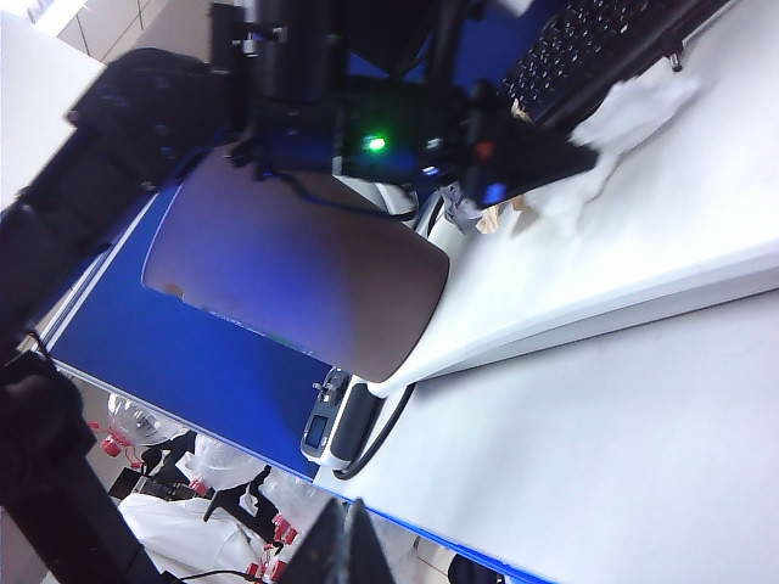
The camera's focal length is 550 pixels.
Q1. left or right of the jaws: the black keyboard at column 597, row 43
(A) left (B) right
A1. B

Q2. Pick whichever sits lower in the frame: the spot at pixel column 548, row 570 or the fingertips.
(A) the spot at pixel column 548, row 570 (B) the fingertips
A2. A

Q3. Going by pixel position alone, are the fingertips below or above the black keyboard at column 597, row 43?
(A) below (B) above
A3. A

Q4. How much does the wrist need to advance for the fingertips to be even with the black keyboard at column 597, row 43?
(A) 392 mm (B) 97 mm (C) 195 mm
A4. A

